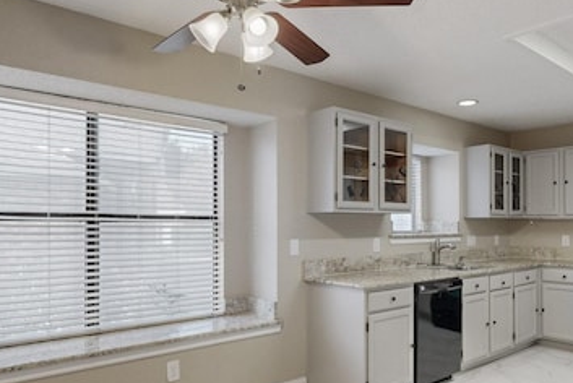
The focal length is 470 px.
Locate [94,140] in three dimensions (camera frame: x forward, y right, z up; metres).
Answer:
(3.20, -1.19, 0.31)

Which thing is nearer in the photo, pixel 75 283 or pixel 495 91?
pixel 75 283

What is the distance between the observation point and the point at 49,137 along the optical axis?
304 centimetres

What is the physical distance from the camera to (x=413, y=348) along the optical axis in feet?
10.9

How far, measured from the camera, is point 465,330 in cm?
371

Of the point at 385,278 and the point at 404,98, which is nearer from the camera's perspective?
the point at 385,278

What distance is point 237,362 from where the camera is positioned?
319 centimetres

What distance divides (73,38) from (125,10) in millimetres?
319

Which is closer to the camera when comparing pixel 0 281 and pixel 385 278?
pixel 0 281

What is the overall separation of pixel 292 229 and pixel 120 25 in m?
1.70

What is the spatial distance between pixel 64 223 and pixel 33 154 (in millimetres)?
430

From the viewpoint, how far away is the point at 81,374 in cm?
266

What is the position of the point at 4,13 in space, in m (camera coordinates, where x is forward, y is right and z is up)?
(2.57, -1.36, 0.86)

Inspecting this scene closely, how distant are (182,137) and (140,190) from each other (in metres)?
0.50

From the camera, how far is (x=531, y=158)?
4.99 meters

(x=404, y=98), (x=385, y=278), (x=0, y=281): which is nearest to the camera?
(x=0, y=281)

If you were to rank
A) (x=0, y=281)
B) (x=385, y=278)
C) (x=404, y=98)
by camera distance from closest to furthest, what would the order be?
(x=0, y=281), (x=385, y=278), (x=404, y=98)

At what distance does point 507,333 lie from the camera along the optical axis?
410cm

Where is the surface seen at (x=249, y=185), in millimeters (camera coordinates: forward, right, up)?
(3747, -269, 37)

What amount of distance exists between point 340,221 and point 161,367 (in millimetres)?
1710

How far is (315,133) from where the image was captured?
3.58 m

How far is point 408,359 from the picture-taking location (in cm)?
329

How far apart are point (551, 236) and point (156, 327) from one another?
4265 millimetres
